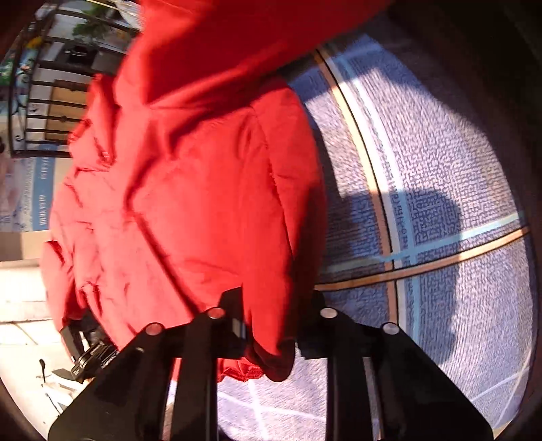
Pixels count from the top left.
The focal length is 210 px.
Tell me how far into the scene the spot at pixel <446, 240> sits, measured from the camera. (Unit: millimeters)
80 mm

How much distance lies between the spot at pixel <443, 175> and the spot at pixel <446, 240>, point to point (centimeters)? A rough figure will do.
3 cm

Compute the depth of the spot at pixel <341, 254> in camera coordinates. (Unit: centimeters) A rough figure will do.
11 cm

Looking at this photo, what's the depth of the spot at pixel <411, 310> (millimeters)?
90 mm

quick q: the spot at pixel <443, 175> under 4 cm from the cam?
no

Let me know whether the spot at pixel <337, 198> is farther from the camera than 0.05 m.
yes

